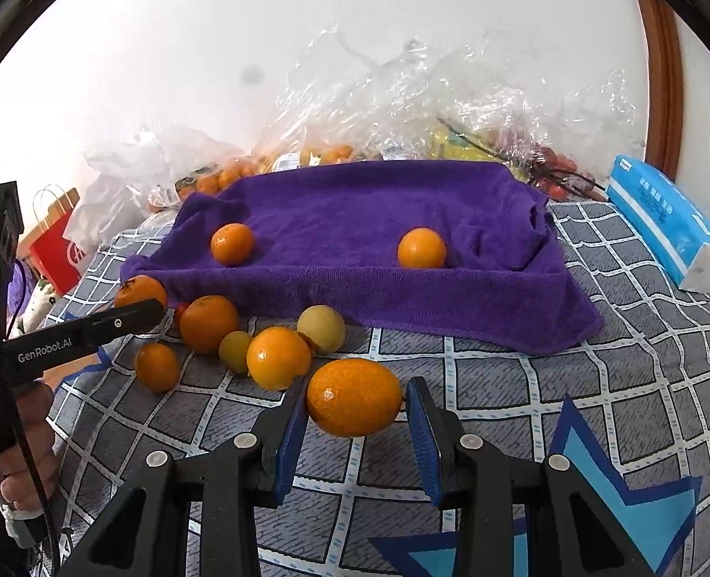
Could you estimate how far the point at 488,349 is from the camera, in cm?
15.1
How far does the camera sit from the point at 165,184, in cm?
38.7
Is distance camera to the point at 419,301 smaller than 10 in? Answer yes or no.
yes
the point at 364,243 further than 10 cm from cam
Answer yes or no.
yes
